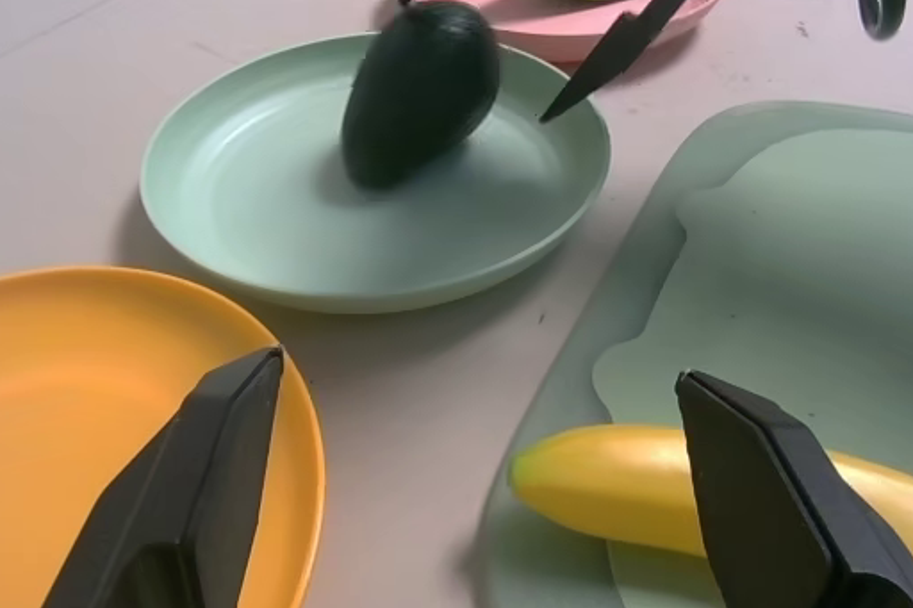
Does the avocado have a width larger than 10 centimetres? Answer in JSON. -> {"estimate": false}
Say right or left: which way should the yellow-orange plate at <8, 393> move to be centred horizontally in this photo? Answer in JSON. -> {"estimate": "right"}
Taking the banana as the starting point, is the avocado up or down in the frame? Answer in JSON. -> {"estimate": "up"}
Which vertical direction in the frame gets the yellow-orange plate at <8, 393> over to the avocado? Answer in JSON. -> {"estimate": "up"}
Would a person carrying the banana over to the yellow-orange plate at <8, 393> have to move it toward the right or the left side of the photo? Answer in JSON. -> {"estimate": "left"}
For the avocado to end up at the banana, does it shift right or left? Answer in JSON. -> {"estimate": "right"}
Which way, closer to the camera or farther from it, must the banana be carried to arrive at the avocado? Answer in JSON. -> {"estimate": "farther"}
